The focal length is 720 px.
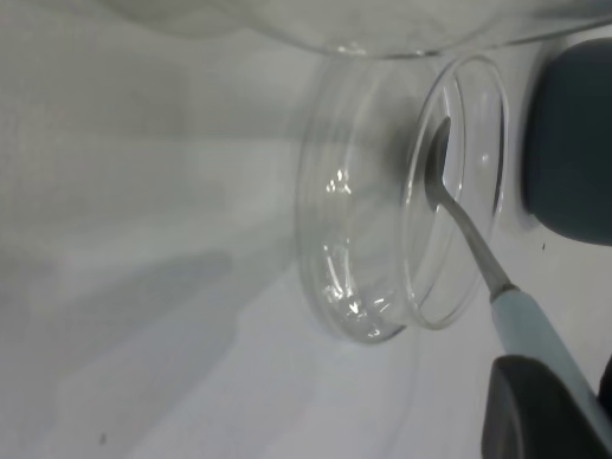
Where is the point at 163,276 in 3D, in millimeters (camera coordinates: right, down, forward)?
(-29, 10, 148)

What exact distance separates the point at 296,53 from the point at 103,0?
5.9cm

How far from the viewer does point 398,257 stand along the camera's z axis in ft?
0.793

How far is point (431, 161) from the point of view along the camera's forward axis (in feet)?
0.812

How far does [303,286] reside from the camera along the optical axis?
0.194 m

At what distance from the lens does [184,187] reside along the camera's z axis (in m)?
0.148

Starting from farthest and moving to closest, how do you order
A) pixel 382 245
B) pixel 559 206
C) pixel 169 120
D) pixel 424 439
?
pixel 559 206 → pixel 424 439 → pixel 382 245 → pixel 169 120

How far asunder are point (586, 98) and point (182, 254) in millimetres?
221

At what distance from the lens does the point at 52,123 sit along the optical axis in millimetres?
119

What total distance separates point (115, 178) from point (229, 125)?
3.4cm

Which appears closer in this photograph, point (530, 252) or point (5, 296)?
point (5, 296)

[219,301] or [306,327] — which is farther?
[306,327]

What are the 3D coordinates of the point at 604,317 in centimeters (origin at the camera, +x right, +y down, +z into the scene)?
(25.7, 7.6, 63.5)

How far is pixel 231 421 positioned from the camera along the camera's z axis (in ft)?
0.582

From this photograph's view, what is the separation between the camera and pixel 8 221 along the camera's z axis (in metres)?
0.115

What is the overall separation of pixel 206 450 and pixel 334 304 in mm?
59

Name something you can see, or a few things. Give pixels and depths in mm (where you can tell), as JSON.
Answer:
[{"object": "coffee cup", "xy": [401, 0]}, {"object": "grey cup", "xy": [596, 141], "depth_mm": 305}, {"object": "lid", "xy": [366, 297], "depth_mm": 228}, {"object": "spoon", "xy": [472, 238]}]

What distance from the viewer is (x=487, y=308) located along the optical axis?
33.6cm
